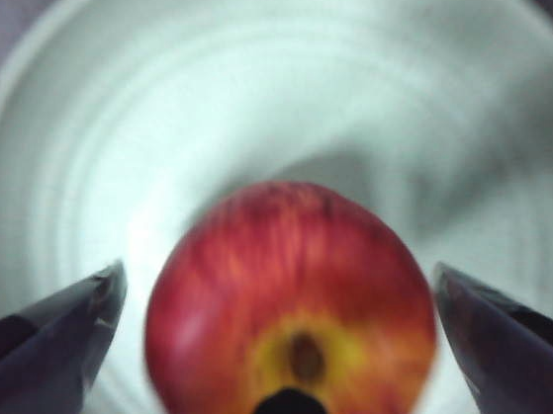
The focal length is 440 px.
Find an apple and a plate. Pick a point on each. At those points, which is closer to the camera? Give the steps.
Apple: at (290, 303), depth ~ 8.4 cm
Plate: at (256, 83), depth ~ 14.4 cm
Depths: 8.4 < 14.4
Answer: apple
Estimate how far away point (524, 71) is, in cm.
13.4
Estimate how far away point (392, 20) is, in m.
0.128
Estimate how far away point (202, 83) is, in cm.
14.3
